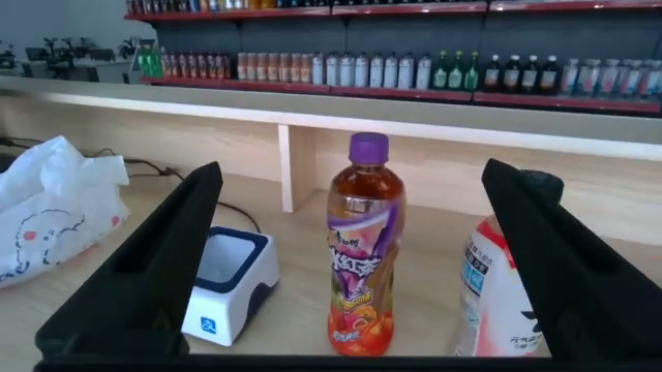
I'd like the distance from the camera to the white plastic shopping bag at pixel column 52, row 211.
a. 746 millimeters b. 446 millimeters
b.
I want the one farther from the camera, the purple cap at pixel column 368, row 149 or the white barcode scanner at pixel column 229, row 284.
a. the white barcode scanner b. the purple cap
a.
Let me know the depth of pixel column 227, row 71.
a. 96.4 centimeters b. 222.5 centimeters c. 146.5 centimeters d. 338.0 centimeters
b.
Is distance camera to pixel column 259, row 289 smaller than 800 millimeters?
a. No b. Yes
b.
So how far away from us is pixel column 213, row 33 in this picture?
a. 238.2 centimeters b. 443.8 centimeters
a.
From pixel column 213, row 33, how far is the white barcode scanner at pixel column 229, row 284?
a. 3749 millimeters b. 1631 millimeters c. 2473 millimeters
c.
